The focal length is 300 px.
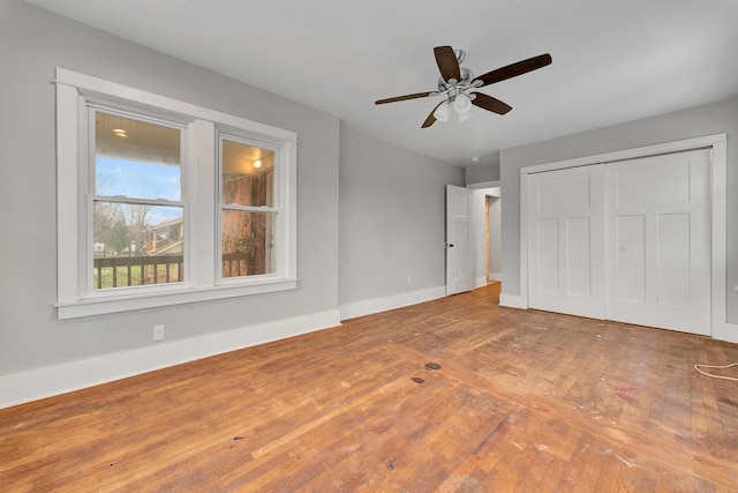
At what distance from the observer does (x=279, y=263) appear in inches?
130

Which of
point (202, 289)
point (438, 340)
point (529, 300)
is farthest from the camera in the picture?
point (529, 300)

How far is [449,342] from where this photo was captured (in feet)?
10.2

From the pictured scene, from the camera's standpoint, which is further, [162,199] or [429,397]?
[162,199]

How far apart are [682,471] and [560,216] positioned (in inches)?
137

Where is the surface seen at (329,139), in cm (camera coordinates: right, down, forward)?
(-48, -130, 361)

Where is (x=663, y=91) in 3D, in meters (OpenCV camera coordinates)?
(2.94, -1.54, 2.98)

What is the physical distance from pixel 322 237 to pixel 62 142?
226cm

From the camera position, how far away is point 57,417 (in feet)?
5.90

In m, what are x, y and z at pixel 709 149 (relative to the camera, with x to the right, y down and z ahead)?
(3.74, -1.06, 3.28)

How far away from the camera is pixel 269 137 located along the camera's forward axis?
3.14 metres

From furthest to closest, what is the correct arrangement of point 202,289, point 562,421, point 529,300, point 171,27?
1. point 529,300
2. point 202,289
3. point 171,27
4. point 562,421

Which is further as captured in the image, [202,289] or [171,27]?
[202,289]

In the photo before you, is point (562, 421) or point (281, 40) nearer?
point (562, 421)

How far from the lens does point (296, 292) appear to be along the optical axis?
3354 millimetres

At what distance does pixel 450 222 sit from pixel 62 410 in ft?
17.2

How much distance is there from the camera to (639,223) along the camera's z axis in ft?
12.1

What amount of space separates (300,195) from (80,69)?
192 centimetres

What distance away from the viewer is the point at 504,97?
3098 millimetres

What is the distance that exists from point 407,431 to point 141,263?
2429mm

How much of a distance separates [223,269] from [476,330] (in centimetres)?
285

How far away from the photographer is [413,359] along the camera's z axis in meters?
2.66

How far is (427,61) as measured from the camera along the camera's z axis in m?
2.50
